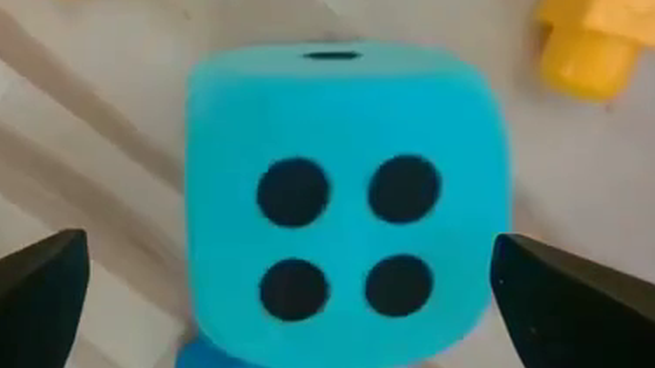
**Question:** Say whether the surface at column 103, row 271 sits closer to the lens than the surface at column 464, row 126 does. (Y/N)
**Answer:** N.

**Question:** Given the surface at column 291, row 358 and the surface at column 133, row 332, return the one farther from the camera. Reply in plain English.
**Answer:** Farther: the surface at column 133, row 332

**Question:** Depth reading at the surface at column 366, row 232 in centimeters? Reply in plain English.
**Answer:** 13.5 cm.

**Question:** Given the surface at column 478, row 84 and the surface at column 483, row 333, return the one closer to the camera. Reply in plain English.
**Answer:** The surface at column 478, row 84 sits closer.

**Question:** Between the surface at column 478, row 84 and the surface at column 366, row 232, what's the distance in centimeters? Reply in plain English.
**Answer:** Just about 4.3 cm.

